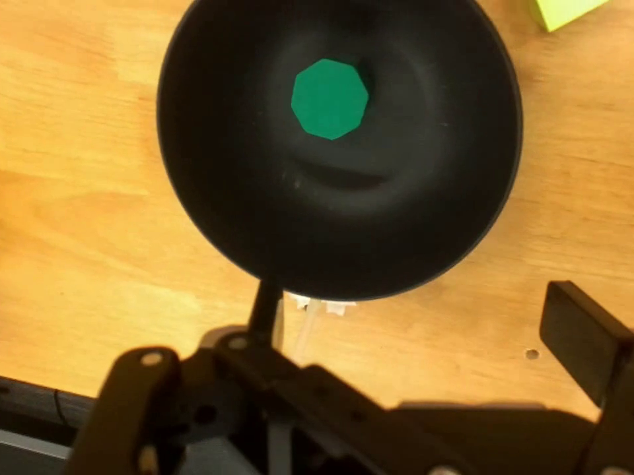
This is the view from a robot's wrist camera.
Locate a bowl with one point. Not visible? Then just say missing.
[206, 144]
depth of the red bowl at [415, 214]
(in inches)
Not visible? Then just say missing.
missing
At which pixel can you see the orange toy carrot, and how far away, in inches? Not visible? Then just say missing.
missing
